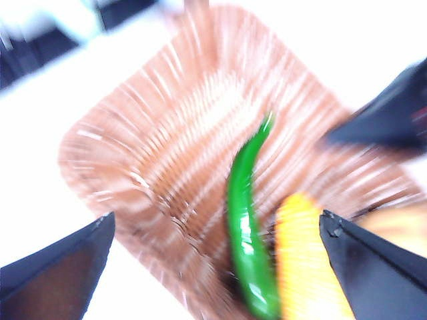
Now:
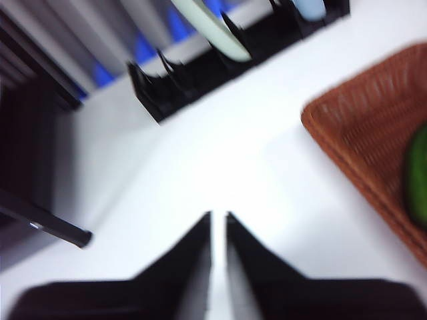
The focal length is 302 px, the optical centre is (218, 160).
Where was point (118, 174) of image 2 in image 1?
out of view
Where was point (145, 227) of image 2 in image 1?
out of view
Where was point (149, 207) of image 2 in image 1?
out of view
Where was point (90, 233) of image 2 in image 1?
out of view
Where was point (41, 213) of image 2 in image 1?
out of view
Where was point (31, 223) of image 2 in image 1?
out of view
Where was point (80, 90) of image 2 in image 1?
out of view
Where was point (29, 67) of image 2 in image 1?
out of view
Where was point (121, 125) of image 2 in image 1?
out of view
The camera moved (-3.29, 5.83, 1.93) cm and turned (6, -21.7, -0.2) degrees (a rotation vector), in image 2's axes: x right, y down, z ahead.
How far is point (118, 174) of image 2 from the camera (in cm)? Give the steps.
In image 1: out of view, so can't triangulate
Depth: about 53.9 cm
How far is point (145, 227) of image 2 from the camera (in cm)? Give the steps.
In image 1: out of view, so can't triangulate
Depth: about 45.2 cm
